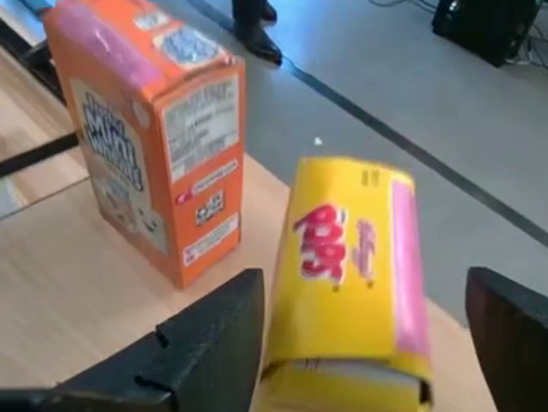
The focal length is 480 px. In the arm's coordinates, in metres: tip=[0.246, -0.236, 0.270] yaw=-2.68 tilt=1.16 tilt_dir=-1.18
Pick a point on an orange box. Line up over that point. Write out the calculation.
Orange box: at (149, 78)
Spot straight below the gripper: (368, 296)
Error right in the picture ≈ -0.072 m
Error up in the picture ≈ 0.085 m
Picture right, in the arm's axes = (cos(yaw), sin(yaw)) = (cos(-2.68), sin(-2.68)) = (-0.895, -0.445)
Picture up, in the arm's axes = (-sin(yaw), cos(yaw)) = (0.445, -0.895)
Move = error right * picture right + error up * picture up = -0.072 * (-0.895, -0.445) + 0.085 * (0.445, -0.895) = (0.102, -0.044) m
Goal = tip + move = (0.246, -0.236) + (0.102, -0.044) = (0.348, -0.280) m
Length of the move = sqrt(0.102^2 + (-0.044)^2) = 0.111 m
Lined up before the move (within 0.02 m)? 0.111 >= 0.02, so no
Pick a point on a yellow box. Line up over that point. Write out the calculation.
Yellow box: at (343, 391)
Spot straight below the gripper: (368, 296)
Error right in the picture ≈ -0.004 m
Error up in the picture ≈ -0.020 m
Picture right, in the arm's axes = (cos(yaw), sin(yaw)) = (cos(-2.68), sin(-2.68)) = (-0.895, -0.445)
Picture up, in the arm's axes = (-sin(yaw), cos(yaw)) = (0.445, -0.895)
Move = error right * picture right + error up * picture up = -0.004 * (-0.895, -0.445) + (-0.020) * (0.445, -0.895) = (-0.005, 0.020) m
Goal = tip + move = (0.246, -0.236) + (-0.005, 0.020) = (0.241, -0.216) m
Length of the move = sqrt((-0.005)^2 + 0.020^2) = 0.021 m
Lined up before the move (within 0.02 m)? 0.021 >= 0.02, so no
